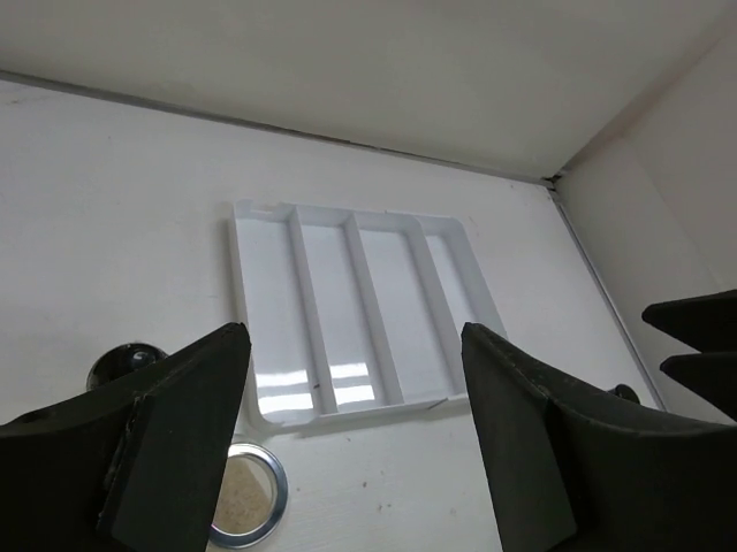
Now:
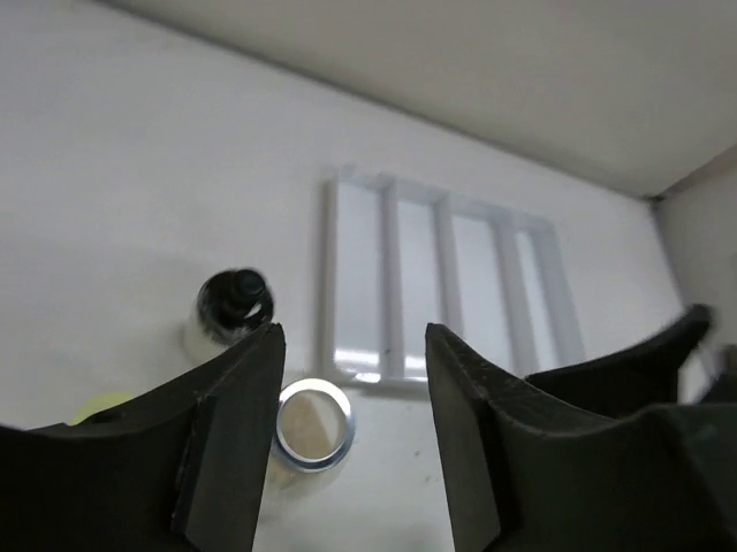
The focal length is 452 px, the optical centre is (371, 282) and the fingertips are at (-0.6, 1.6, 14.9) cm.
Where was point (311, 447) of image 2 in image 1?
[241, 519]
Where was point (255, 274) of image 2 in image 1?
[147, 347]
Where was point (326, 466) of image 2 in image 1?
[261, 537]
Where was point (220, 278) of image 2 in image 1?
[106, 361]
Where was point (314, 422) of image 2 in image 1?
[242, 490]
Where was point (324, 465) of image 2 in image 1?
[258, 536]
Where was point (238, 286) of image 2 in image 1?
[129, 366]
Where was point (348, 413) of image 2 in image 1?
[276, 469]
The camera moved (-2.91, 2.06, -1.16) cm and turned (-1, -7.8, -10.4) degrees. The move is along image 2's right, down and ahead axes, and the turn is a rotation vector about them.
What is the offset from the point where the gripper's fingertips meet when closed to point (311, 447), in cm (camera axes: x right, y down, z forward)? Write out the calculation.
In image 1: (241, 519)
Lens distortion: small
Corrected for the turn = (241, 519) rotated by (1, 7.8, 10.4) degrees = (268, 480)
Parallax in x = 268 - 311 = -43 px
Pixels from centre = 268 - 371 = -103 px
Depth = (focal length * move right - pixels from centre * move ahead) / parallax = (452 * (-2.91) - (-103) * (-1.16)) / (-43) = (-1315.32 - 119.48) / (-43) = -1434.8 / (-43) = 33.4 cm
Right of the camera = (x - centre x) * depth / focal length = (311 - 371) * 33.4 / 452 = -4.4 cm
Down from the camera = (y - centre y) * depth / focal length = (447 - 282) * 33.4 / 452 = 12.2 cm
Offset = (right, down, depth) - fingertips = (-4.4, 12.2, 33.4) - (-0.6, 1.6, 14.9) = (-3.8, 10.6, 18.5) cm
Between the fingers? no
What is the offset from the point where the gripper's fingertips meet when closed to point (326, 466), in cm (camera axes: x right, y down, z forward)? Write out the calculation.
In image 1: (261, 537)
Lens distortion: small
Corrected for the turn = (261, 537) rotated by (1, 7.8, 10.4) degrees = (283, 502)
Parallax in x = 283 - 326 = -43 px
Pixels from centre = 283 - 371 = -88 px
Depth = (focal length * move right - pixels from centre * move ahead) / parallax = (452 * (-2.91) - (-88) * (-1.16)) / (-43) = (-1315.32 - 102.08) / (-43) = -1417.4 / (-43) = 33.0 cm
Right of the camera = (x - centre x) * depth / focal length = (326 - 371) * 33.0 / 452 = -3.3 cm
Down from the camera = (y - centre y) * depth / focal length = (466 - 282) * 33.0 / 452 = 13.4 cm
Offset = (right, down, depth) - fingertips = (-3.3, 13.4, 33.0) - (-0.6, 1.6, 14.9) = (-2.7, 11.8, 18.1) cm
Between the fingers? no
